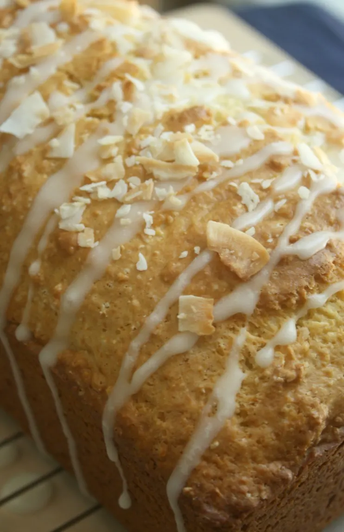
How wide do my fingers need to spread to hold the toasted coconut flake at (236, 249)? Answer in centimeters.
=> 1.0 centimeters.
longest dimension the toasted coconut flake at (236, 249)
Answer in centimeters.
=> 1.8 centimeters.
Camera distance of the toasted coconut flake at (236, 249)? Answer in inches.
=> 9.9 inches.
